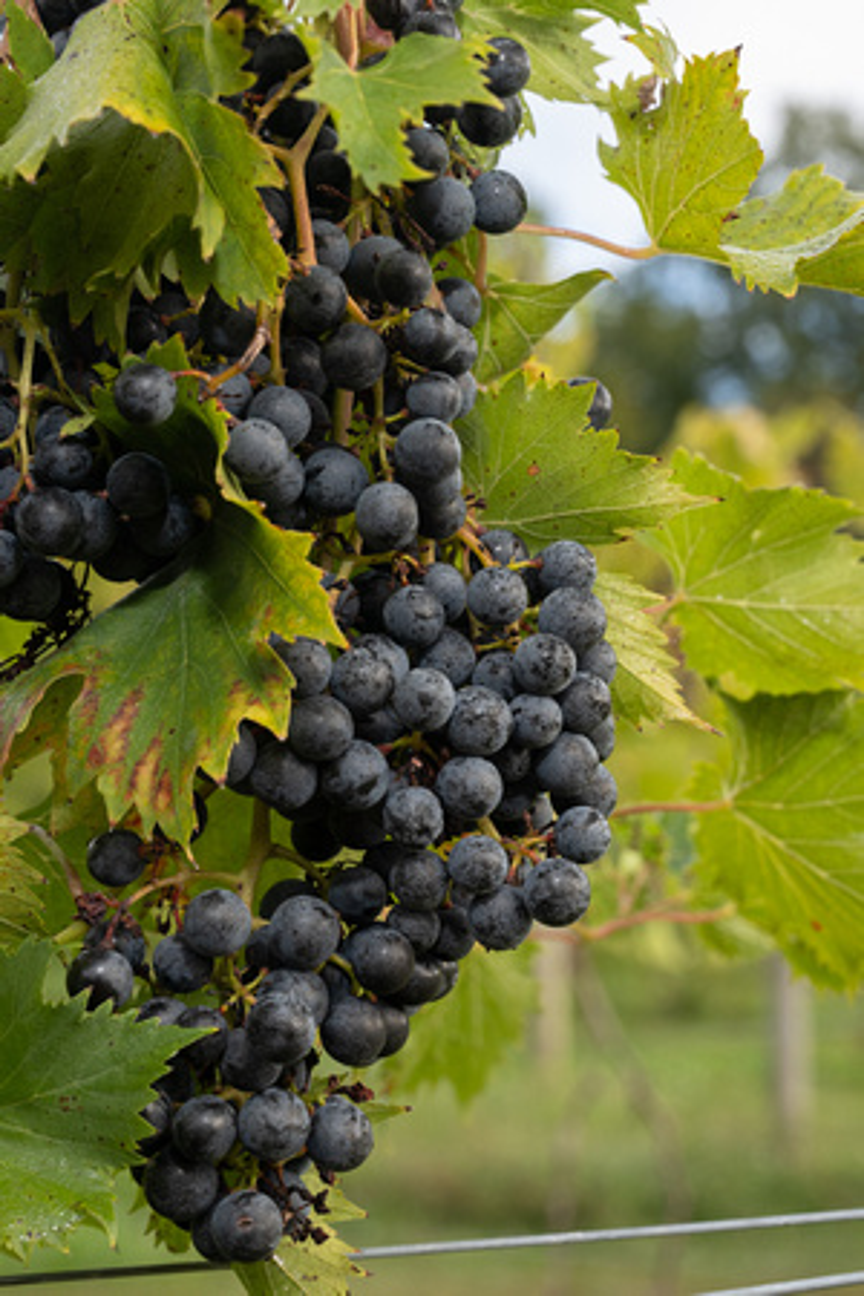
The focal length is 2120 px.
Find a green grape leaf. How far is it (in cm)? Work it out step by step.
Position in the image: (560, 468)
Edge pixels: (462, 421), (663, 519)
Size in pixels = sqrt((663 - 462)**2 + (519 - 421)**2) = 224 px
Real size ~ 5.5 cm
Depth = focal length * real size / size in pixels = 2120 * 5.5 / 224 = 52.1 cm
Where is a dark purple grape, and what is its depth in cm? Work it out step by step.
Position in the image: (341, 1136)
Edge pixels: (338, 1095), (341, 1170)
Size in pixels = sqrt((341 - 338)**2 + (1170 - 1095)**2) = 75 px
Real size ~ 1.6 cm
Depth = focal length * real size / size in pixels = 2120 * 1.6 / 75 = 45.2 cm
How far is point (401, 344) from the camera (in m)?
0.481
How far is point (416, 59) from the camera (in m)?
0.449
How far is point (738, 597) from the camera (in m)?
0.657
